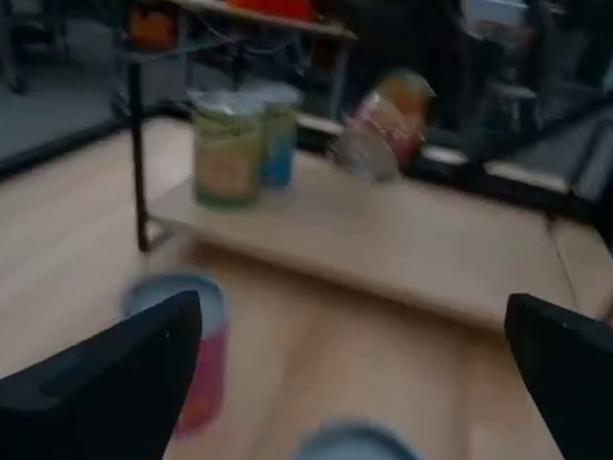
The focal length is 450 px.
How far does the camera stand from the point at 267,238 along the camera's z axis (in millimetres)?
407

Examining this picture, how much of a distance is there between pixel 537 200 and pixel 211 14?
3.252 m

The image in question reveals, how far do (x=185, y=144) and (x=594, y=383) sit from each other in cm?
67.0

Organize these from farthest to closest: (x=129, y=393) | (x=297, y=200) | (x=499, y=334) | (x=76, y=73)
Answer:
(x=76, y=73) > (x=297, y=200) > (x=499, y=334) > (x=129, y=393)

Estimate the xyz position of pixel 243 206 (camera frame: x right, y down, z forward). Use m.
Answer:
(-0.061, -0.023, 0.440)

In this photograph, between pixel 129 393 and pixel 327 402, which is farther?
pixel 327 402

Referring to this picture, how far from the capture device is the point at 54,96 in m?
3.214

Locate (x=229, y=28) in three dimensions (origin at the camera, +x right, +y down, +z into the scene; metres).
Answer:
(-0.572, -1.511, 3.392)

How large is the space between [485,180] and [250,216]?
0.426m

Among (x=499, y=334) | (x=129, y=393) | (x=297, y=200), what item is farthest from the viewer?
(x=297, y=200)

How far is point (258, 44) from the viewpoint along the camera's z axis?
338.8 cm

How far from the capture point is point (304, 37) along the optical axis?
3.235 meters

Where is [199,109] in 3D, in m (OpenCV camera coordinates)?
(-0.093, -0.105, 0.396)

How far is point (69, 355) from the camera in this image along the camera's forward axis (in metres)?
0.069

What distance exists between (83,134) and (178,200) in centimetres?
27.6

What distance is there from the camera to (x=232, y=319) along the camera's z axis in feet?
1.225

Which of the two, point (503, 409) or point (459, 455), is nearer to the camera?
point (459, 455)

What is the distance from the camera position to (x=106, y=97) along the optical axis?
3.327 meters

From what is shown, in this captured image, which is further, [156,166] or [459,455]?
[156,166]

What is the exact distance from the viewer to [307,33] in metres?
3.108

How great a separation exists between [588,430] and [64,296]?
0.384 meters

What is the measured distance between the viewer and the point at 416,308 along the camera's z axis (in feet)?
1.384

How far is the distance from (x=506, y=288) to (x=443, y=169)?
0.325m
